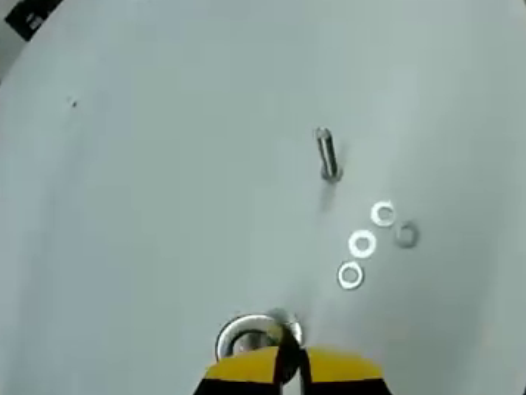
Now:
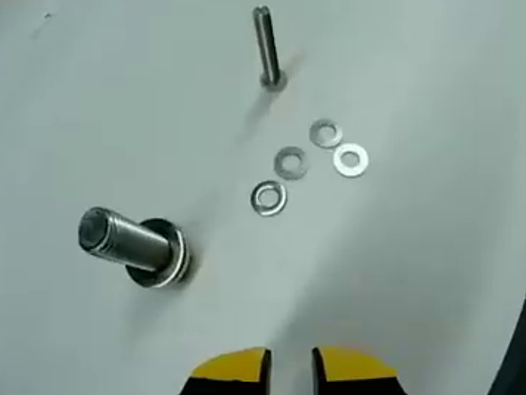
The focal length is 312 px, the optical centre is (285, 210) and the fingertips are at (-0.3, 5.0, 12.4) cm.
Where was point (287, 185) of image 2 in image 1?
[362, 262]
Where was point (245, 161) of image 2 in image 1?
[325, 248]
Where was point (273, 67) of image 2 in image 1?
[331, 164]
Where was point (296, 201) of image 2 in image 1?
[372, 273]
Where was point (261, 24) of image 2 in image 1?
[322, 139]
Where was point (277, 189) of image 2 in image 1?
[355, 266]
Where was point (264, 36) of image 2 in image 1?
[325, 146]
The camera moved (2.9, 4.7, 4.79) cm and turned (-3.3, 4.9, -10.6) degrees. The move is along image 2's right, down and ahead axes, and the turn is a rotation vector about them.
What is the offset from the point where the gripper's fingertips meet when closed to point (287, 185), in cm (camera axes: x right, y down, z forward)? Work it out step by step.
Match in image 1: (362, 262)
Lens distortion: small
Corrected for the turn = (362, 262) rotated by (3.3, -4.9, 10.6) degrees = (325, 254)
Disparity in y = 254 − 185 = 69 px
Pixels from centre = 254 − 210 = 44 px
Depth = (focal length × move down − pixels from centre × move ahead) ÷ disparity = (312 × 4.7 − 44 × 4.79) ÷ 69 = (1466.4 − 210.76) ÷ 69 = 1255.64 ÷ 69 = 18.2 cm
Right of the camera = (x − centre x) × depth ÷ focal length = (287 − 285) × 18.2 ÷ 312 = 0.1 cm
Down from the camera = (y − centre y) × depth ÷ focal length = (185 − 210) × 18.2 ÷ 312 = -1.5 cm
From the fingertips = (right, down, depth) − fingertips = (0.1, -1.5, 18.2) − (-0.3, 5.0, 12.4) = (0.4, -6.5, 5.8) cm
Would closing now pinch that exact spot? no
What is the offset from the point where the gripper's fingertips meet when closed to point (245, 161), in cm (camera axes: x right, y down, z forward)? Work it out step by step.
Match in image 1: (325, 248)
Lens distortion: small
Corrected for the turn = (325, 248) rotated by (3.3, -4.9, 10.6) degrees = (292, 234)
Disparity in y = 234 − 161 = 73 px
Pixels from centre = 234 − 210 = 24 px
Depth = (focal length × move down − pixels from centre × move ahead) ÷ disparity = (312 × 4.7 − 24 × 4.79) ÷ 73 = (1466.4 − 114.96) ÷ 73 = 1351.44 ÷ 73 = 18.5 cm
Right of the camera = (x − centre x) × depth ÷ focal length = (245 − 285) × 18.5 ÷ 312 = -2.4 cm
Down from the camera = (y − centre y) × depth ÷ focal length = (161 − 210) × 18.5 ÷ 312 = -2.9 cm
From the fingertips = (right, down, depth) − fingertips = (-2.4, -2.9, 18.5) − (-0.3, 5.0, 12.4) = (-2.1, -7.9, 6.1) cm
Would closing now pinch that exact spot? no
